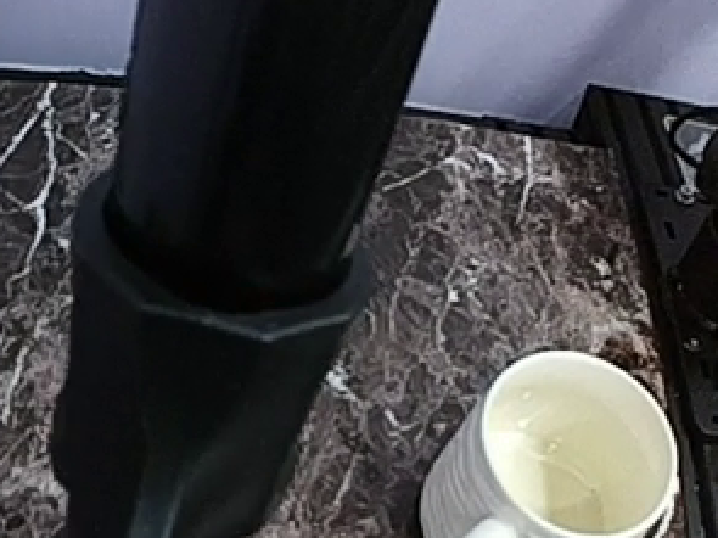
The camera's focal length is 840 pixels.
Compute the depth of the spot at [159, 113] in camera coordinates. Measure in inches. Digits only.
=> 3.5
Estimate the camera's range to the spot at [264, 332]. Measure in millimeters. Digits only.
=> 97
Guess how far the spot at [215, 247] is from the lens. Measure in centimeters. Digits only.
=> 9.4
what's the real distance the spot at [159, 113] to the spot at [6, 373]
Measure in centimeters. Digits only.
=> 36.0
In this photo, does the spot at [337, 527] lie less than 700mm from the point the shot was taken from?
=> Yes.
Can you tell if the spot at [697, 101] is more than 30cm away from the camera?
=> Yes.
